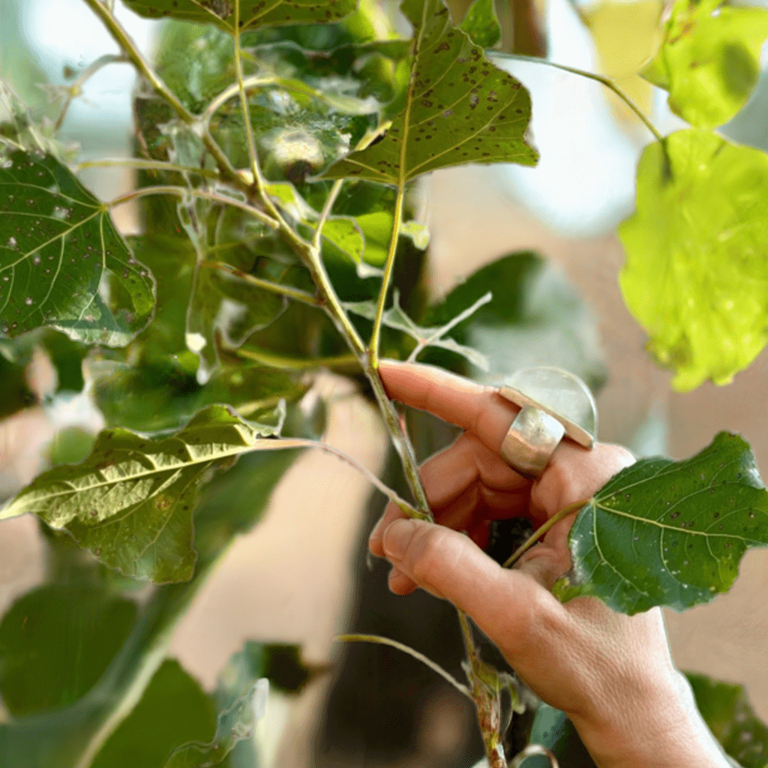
Can you estimate how long the leaf stem near [387, 277] is in inches? Roughly is fine.
=> At full length, the leaf stem near [387, 277] measures close to 2 in.
